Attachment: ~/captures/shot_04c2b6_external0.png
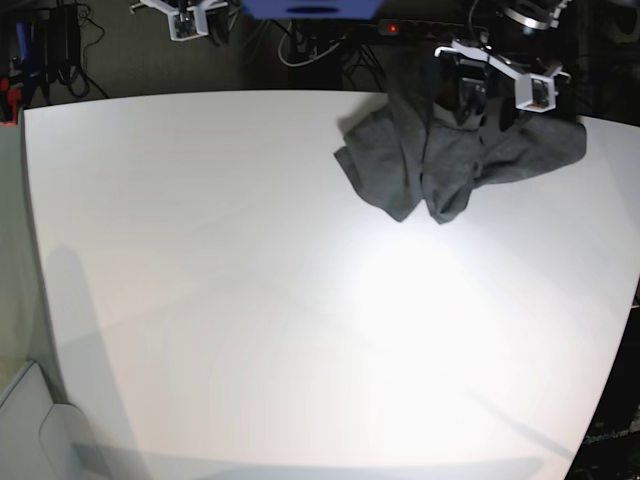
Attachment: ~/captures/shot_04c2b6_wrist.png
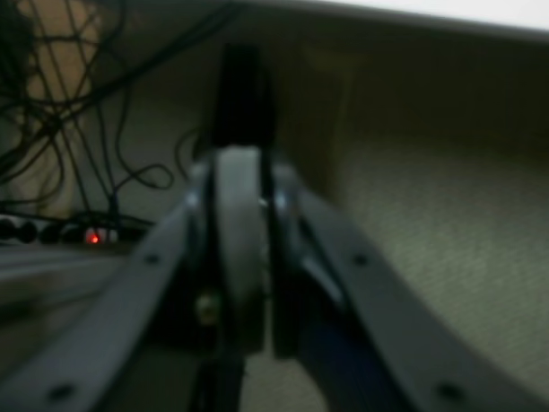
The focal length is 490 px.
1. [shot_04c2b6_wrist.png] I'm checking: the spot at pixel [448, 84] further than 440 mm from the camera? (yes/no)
Yes
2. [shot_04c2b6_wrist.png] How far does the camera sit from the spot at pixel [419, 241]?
897 mm
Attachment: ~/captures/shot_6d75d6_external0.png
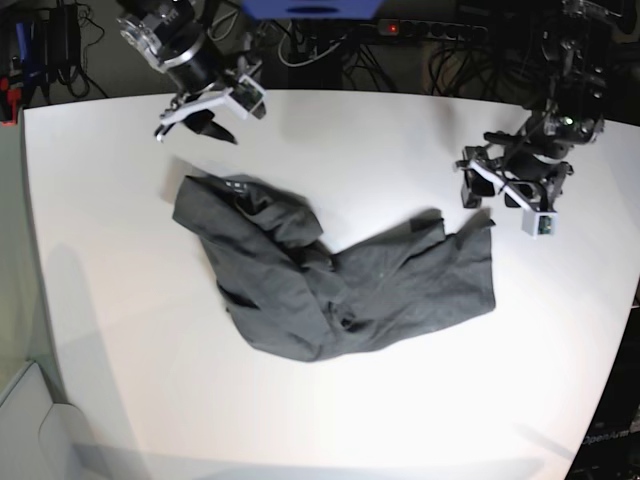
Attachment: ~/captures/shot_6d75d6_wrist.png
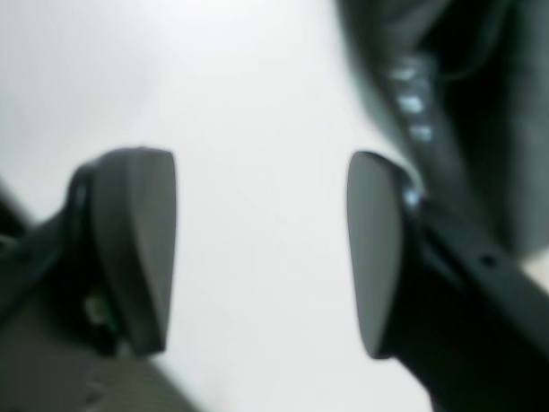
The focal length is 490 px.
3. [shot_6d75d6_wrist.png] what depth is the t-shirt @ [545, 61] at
200 mm
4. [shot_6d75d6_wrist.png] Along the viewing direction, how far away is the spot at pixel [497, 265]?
77 mm
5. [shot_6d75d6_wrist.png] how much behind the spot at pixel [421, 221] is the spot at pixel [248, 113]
91 mm
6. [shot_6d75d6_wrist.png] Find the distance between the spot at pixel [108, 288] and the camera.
85 mm
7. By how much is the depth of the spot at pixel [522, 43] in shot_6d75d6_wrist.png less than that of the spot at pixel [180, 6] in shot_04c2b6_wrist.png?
738 mm
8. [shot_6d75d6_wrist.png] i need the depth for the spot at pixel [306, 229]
183 mm
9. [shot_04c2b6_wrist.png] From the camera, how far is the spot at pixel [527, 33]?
166 mm
